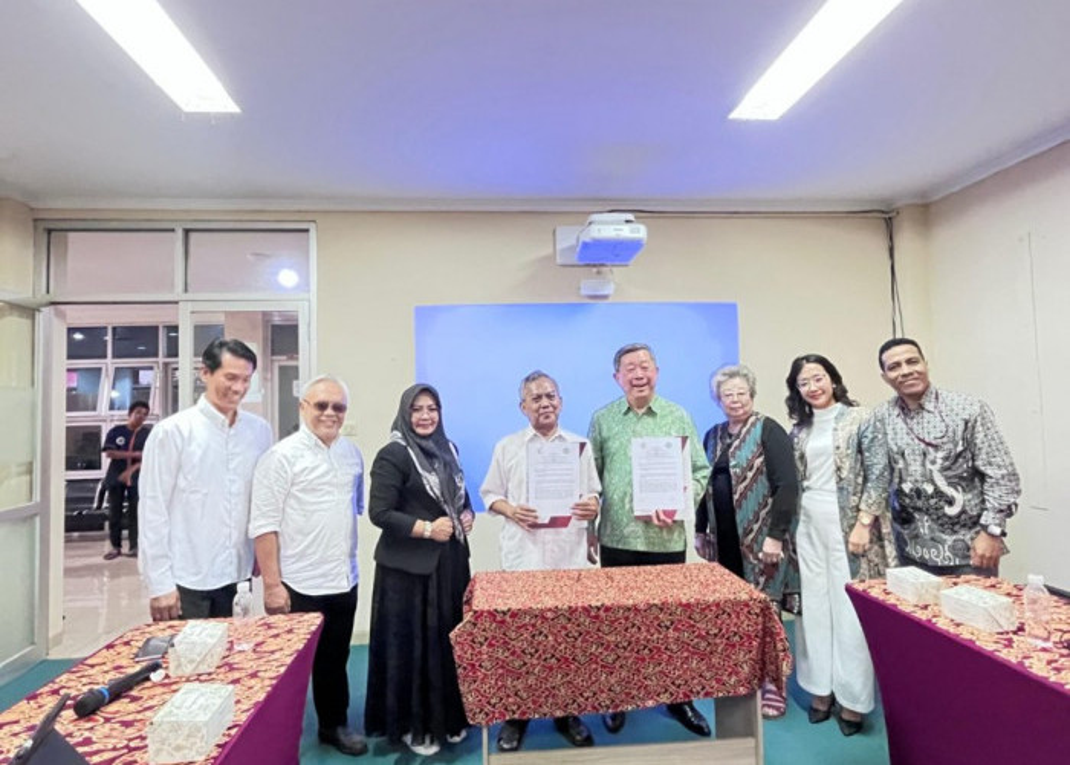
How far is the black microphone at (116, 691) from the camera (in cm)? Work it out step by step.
Edges: (74, 713), (160, 660)
Actual span across the line of sight ~ 23.1 cm
Apparent span = sqrt((160 - 74)**2 + (713 - 660)**2) = 101 px
Focal length ~ 580 px
Depth = focal length * actual span / apparent span = 580 * 23.1 / 101 = 132.7 cm
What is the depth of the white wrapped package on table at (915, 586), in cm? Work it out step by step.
Edges: (885, 572), (939, 595)
Actual span across the line of sight ~ 18.6 cm
Apparent span = sqrt((939 - 885)**2 + (595 - 572)**2) = 59 px
Depth = focal length * actual span / apparent span = 580 * 18.6 / 59 = 182.8 cm
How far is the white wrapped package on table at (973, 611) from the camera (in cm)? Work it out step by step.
Edges: (939, 596), (1018, 622)
Actual span across the line of sight ~ 22.9 cm
Apparent span = sqrt((1018 - 939)**2 + (622 - 596)**2) = 83 px
Depth = focal length * actual span / apparent span = 580 * 22.9 / 83 = 160.0 cm
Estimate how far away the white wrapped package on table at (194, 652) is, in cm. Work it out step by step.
Edges: (168, 649), (227, 648)
Actual span across the line of sight ~ 15.1 cm
Apparent span = sqrt((227 - 168)**2 + (649 - 648)**2) = 59 px
Depth = focal length * actual span / apparent span = 580 * 15.1 / 59 = 148.4 cm
